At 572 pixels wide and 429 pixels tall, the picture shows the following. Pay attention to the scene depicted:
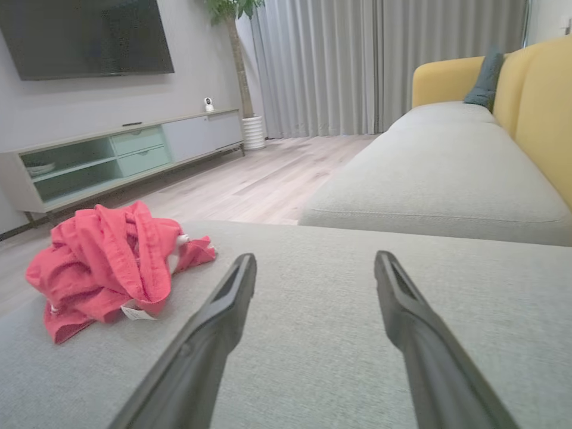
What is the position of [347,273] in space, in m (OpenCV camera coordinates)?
(0.071, 0.068, 0.333)

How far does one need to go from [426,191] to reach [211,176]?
2.34 metres

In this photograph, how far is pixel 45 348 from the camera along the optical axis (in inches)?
12.48

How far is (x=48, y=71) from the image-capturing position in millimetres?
2013

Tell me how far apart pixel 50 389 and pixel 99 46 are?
2706 mm

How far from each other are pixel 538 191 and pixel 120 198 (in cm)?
262.0

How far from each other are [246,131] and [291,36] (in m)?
1.35

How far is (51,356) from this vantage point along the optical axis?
0.30m

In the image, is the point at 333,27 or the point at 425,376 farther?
the point at 333,27

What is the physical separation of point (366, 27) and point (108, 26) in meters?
2.53

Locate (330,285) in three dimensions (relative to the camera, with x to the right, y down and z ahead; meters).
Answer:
(0.049, 0.078, 0.315)

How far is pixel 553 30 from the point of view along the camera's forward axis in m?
1.83

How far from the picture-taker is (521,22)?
8.791ft

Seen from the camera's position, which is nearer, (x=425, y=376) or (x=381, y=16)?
(x=425, y=376)

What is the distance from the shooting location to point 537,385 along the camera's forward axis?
17.0 centimetres

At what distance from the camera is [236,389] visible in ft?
0.72

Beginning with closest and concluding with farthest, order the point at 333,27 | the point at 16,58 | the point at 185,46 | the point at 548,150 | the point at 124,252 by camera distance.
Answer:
1. the point at 124,252
2. the point at 548,150
3. the point at 16,58
4. the point at 185,46
5. the point at 333,27

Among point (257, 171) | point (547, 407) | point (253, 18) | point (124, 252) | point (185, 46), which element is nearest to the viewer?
point (547, 407)

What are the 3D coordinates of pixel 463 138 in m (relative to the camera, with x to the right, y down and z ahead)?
(0.632, -0.273, 1.013)

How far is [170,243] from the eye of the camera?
1.283ft

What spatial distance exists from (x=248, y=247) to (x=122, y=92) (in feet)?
8.84

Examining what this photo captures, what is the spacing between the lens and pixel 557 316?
21.8 cm

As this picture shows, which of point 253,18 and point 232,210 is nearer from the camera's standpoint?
point 232,210
